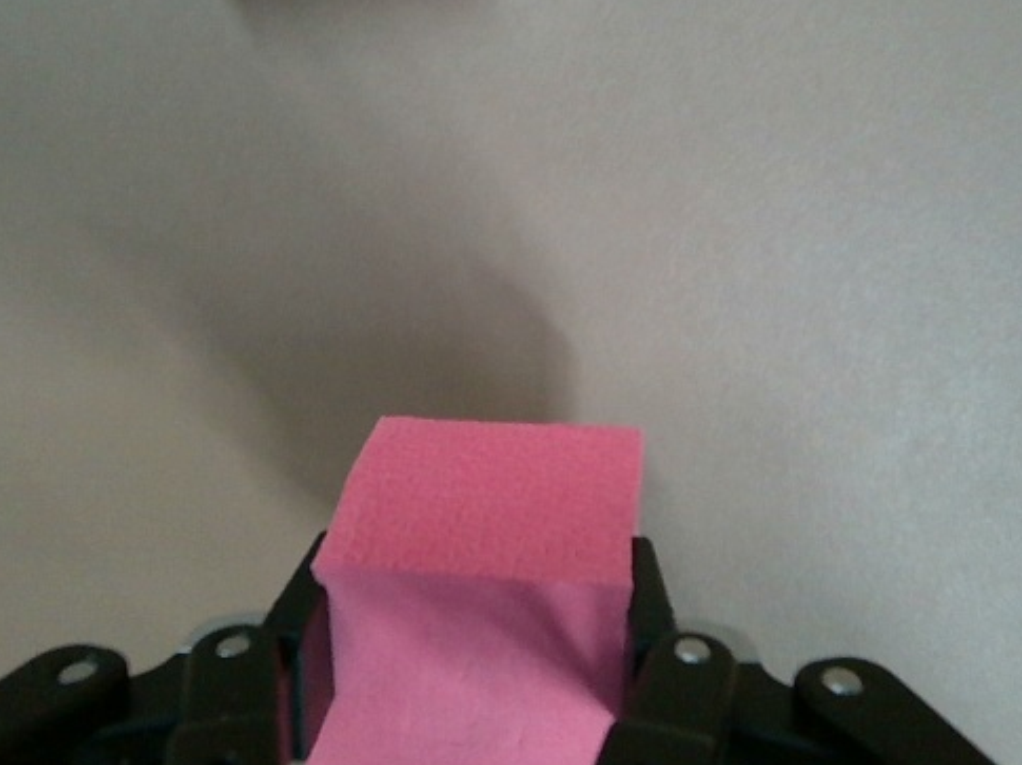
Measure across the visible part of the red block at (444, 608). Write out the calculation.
Real size ≈ 4.8 cm
Edges: (327, 603), (628, 618)
Apparent size = sqrt((628 - 327)^2 + (618 - 603)^2) = 301 px
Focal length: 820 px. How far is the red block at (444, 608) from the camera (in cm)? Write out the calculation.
Distance = focal length * real size / apparent size = 820 * 4.8 / 301 = 13.1 cm
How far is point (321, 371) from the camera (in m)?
0.221
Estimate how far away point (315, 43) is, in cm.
20.4
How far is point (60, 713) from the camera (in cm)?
9.9
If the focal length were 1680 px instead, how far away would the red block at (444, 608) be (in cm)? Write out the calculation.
Distance = focal length * real size / apparent size = 1680 * 4.8 / 301 = 26.8 cm
